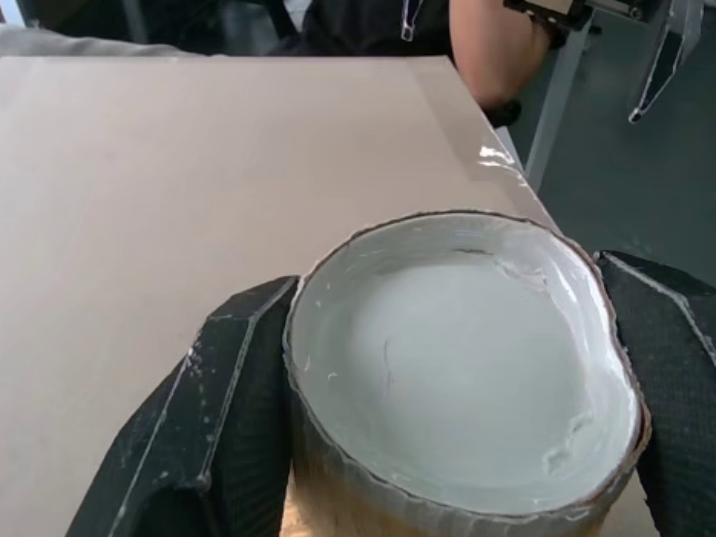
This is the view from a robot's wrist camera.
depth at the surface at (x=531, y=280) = 3.8 in.
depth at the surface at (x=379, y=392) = 3.3 in.
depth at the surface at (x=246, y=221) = 14.6 in.
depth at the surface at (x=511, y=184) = 16.4 in.
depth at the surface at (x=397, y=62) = 22.6 in.
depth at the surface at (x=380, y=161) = 16.9 in.
